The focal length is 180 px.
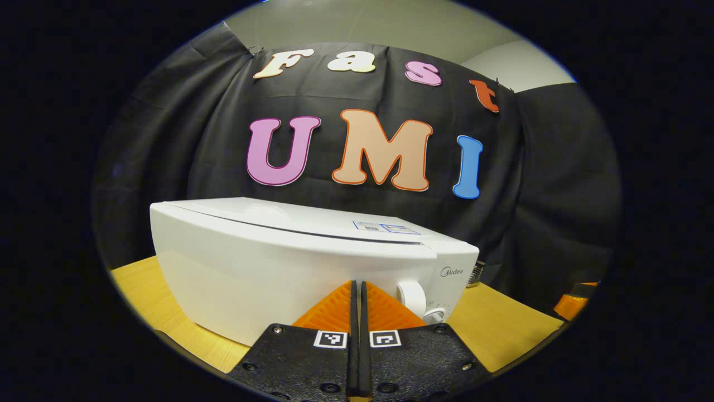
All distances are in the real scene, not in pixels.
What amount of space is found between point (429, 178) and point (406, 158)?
0.114 metres

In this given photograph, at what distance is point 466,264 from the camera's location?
157 mm

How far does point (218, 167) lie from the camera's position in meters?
0.567

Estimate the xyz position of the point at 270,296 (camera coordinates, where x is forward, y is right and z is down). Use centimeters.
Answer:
(13.6, -8.4, 10.1)

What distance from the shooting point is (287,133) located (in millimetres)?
558

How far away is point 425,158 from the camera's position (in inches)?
22.87

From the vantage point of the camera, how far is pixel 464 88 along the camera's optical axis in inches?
22.93

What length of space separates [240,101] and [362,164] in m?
0.692

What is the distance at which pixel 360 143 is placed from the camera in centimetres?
55.2

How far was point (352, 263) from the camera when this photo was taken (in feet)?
0.459

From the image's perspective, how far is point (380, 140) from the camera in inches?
21.90

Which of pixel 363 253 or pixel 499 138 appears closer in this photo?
pixel 363 253

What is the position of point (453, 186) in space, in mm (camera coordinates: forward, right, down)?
(602, 365, -74)

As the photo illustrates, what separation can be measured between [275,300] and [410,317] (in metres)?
0.126

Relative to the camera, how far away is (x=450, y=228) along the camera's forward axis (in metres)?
0.628

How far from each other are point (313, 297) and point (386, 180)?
49.2 cm

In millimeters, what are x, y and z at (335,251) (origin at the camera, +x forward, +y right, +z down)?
(139, -17, 44)

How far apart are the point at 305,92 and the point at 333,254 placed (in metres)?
0.726

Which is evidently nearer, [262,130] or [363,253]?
[363,253]

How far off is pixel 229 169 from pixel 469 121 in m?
1.043

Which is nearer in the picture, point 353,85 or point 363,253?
point 363,253
